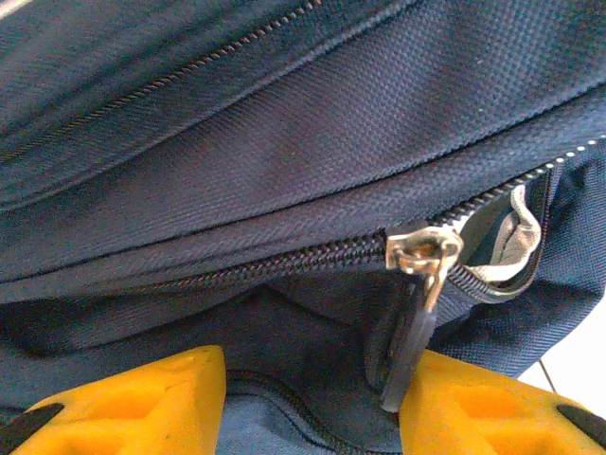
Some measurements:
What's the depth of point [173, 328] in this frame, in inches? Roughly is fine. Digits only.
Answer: 4
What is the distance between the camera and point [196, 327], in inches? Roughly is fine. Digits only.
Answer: 4
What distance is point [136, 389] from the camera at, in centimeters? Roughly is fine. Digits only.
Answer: 7
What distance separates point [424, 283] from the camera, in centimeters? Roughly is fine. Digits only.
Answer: 7
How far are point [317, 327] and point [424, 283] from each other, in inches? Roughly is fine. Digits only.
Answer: 2
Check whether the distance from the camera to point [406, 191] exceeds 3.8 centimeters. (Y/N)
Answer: Y
